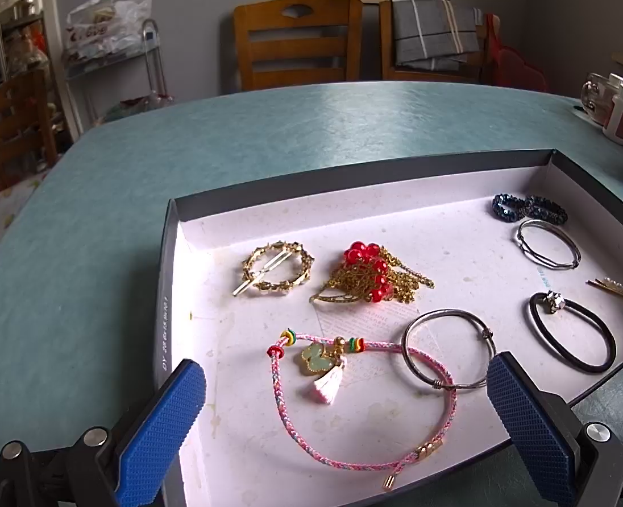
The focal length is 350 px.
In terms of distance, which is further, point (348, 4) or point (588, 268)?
point (348, 4)

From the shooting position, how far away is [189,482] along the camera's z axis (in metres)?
0.10

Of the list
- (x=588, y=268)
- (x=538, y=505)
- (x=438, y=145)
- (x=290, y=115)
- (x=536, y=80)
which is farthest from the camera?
(x=536, y=80)

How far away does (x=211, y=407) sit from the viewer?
13.9cm

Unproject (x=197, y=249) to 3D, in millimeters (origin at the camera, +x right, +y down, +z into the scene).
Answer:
(-71, -3, 209)

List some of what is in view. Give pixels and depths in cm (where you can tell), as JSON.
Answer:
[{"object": "shallow dark tray", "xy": [166, 287], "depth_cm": 14.8}, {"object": "black hair tie", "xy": [601, 338]}, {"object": "gold chain", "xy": [376, 270]}, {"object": "thin silver bangle", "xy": [547, 244]}, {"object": "blue beaded bracelet", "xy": [530, 207]}, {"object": "teal round table", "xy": [63, 316], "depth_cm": 18.3}]

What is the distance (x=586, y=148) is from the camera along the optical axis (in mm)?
338

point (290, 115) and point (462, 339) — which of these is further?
point (290, 115)

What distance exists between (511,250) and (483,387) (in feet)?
0.34

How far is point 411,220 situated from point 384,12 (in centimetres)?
99.3

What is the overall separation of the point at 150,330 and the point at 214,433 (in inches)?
2.87

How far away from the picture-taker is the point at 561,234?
206 millimetres

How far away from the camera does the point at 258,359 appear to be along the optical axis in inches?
6.12

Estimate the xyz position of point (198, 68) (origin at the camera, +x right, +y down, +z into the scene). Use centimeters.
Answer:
(-41.7, -65.4, 107.8)

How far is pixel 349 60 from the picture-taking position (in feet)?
3.38

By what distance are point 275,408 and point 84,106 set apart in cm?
144.2

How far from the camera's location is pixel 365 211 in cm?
22.8

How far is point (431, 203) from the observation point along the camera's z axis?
23.7 cm
